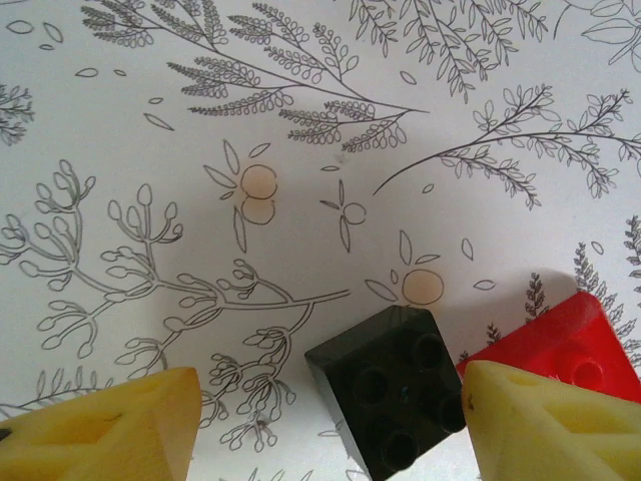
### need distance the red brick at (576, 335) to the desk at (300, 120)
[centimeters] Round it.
roughly 10cm

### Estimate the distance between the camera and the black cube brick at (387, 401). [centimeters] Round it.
roughly 10cm

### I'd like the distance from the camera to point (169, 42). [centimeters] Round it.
roughly 11cm

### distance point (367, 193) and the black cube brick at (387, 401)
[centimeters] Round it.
roughly 6cm

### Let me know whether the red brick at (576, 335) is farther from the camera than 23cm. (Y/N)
N

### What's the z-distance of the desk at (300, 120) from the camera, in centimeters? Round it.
roughly 12cm

